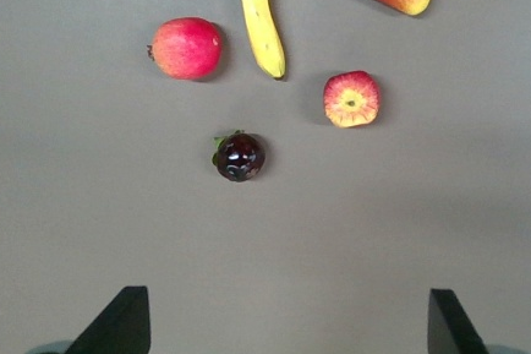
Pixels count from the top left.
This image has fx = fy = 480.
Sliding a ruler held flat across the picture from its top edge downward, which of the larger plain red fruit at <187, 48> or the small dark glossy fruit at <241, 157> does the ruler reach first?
The larger plain red fruit
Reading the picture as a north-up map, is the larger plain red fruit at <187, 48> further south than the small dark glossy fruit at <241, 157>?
No
